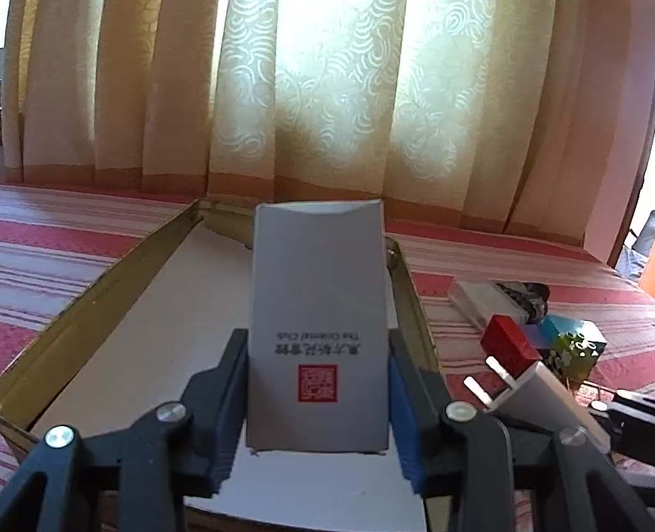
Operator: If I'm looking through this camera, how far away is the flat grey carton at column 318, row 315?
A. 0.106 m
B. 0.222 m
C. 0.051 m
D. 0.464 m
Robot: A
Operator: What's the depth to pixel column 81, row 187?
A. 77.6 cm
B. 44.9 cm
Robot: B
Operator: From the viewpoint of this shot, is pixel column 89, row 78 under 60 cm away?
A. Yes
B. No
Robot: A
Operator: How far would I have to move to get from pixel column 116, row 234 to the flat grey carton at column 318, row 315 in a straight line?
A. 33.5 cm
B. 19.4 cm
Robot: A
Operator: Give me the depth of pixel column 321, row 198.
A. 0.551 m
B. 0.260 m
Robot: A
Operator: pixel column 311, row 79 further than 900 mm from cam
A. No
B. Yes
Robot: A
